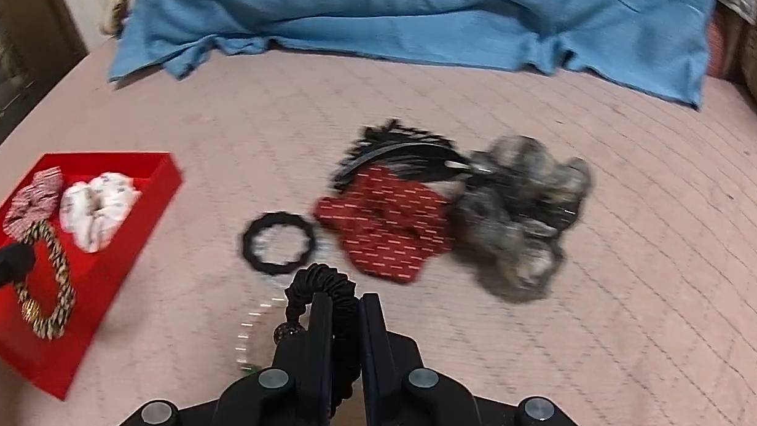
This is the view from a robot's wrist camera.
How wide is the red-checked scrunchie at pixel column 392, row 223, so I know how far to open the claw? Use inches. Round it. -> Something like 3 inches.
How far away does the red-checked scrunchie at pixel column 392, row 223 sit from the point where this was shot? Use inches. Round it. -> It's about 10 inches away.
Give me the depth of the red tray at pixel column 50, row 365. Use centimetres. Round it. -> I'd say 19 centimetres.
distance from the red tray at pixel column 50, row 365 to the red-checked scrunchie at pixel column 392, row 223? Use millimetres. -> Somewhere around 265 millimetres.
